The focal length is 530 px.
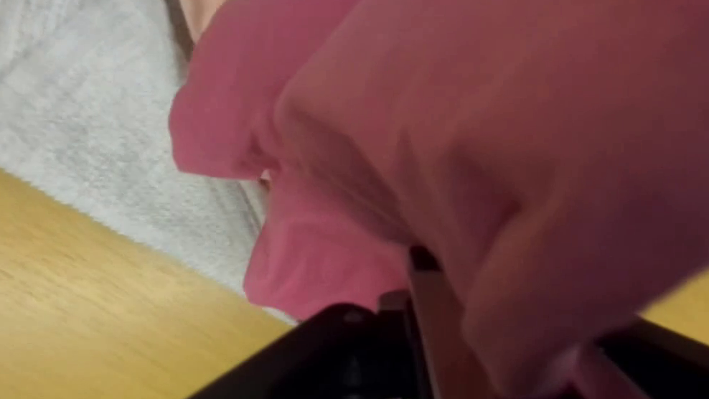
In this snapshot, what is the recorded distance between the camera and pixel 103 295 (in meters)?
0.293

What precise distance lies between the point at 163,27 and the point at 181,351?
18.7 cm

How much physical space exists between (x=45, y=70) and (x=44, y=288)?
0.385 ft

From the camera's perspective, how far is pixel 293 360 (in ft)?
0.327

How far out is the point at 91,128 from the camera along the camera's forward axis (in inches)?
10.09

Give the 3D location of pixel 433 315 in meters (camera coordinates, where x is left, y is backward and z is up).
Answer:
(-0.018, -0.117, -0.026)

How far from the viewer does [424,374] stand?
9.2cm

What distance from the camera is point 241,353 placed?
0.329m

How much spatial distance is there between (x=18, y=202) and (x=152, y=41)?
0.108 meters

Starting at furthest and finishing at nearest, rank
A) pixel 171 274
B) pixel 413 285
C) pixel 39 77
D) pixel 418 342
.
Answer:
pixel 171 274 → pixel 39 77 → pixel 413 285 → pixel 418 342

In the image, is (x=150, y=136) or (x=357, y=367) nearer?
(x=357, y=367)

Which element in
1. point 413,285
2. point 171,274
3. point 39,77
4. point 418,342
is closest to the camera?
point 418,342

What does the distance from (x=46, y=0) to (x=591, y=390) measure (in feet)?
0.886

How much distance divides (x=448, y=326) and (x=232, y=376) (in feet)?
0.146

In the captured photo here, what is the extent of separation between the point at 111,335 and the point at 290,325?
105mm

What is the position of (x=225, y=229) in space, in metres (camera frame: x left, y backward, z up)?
(0.071, -0.287, -0.016)

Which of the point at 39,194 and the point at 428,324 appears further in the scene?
the point at 39,194

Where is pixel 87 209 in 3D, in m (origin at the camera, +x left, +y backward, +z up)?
(0.135, -0.264, -0.005)

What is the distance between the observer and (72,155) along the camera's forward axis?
256 millimetres

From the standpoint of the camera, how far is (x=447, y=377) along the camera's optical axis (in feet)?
0.297

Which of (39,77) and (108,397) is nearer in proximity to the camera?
(39,77)

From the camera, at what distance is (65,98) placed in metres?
0.252

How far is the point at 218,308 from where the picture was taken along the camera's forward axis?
0.315m
